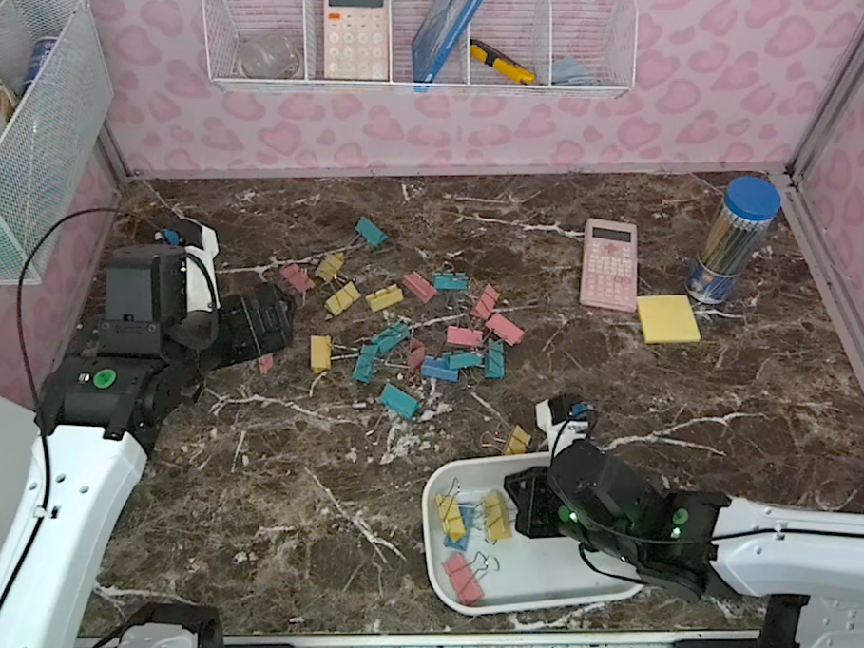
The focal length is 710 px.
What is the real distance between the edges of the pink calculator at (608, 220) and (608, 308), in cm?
15.9
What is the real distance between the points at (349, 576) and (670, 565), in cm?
38.0
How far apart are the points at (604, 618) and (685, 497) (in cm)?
24.5
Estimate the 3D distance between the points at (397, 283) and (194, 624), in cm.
54.2
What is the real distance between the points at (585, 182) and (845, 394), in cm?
49.5
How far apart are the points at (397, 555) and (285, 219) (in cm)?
56.2
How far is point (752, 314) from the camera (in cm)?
104.8
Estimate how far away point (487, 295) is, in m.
1.05
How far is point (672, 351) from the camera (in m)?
1.01
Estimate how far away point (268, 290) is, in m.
0.69
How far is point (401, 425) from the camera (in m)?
0.94
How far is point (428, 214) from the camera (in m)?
1.18
